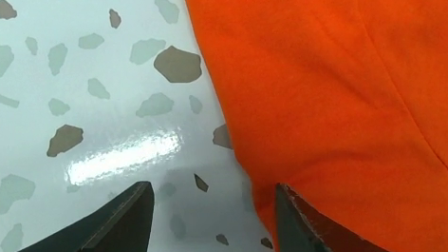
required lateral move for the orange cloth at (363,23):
right
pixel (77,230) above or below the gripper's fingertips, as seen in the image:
below
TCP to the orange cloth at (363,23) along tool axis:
5.3 centimeters
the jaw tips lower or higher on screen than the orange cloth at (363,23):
lower
